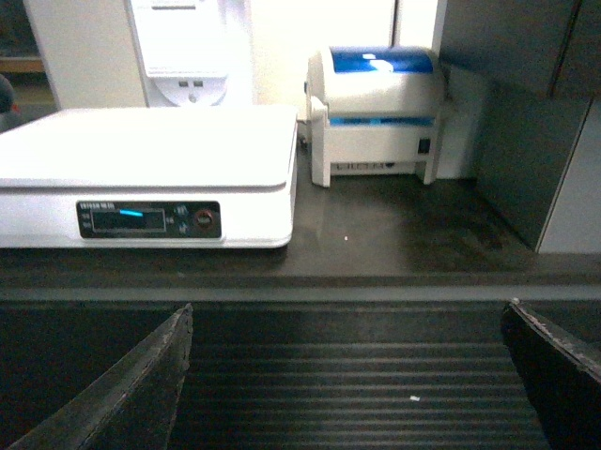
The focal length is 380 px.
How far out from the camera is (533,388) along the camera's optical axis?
0.286 ft

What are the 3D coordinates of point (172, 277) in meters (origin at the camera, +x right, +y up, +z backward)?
(-0.126, -0.042, -0.351)

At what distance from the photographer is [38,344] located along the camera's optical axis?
1.242 ft

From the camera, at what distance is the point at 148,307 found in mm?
362

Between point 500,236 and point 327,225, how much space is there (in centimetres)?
18.9

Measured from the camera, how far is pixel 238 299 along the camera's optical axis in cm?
36.1

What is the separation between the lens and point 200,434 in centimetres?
44.5

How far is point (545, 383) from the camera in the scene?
0.273ft

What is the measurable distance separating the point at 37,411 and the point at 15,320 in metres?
0.126

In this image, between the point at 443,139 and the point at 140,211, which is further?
the point at 443,139

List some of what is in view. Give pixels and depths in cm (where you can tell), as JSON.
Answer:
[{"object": "dark wall panel", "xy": [526, 112]}, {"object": "white-and-blue printer", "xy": [376, 116], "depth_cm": 48.1}, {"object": "white scale", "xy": [151, 164]}, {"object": "black checkout counter", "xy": [404, 239], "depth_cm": 40.9}]

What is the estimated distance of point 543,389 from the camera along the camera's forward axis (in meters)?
0.084

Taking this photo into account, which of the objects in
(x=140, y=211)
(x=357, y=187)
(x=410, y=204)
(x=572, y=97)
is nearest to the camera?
(x=572, y=97)

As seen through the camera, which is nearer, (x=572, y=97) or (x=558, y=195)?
(x=572, y=97)

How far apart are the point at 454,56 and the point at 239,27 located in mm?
340

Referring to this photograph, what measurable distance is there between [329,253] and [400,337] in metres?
0.113

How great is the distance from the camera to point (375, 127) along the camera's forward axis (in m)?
0.486

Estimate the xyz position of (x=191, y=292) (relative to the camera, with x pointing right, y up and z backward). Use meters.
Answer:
(-0.110, -0.057, -0.357)
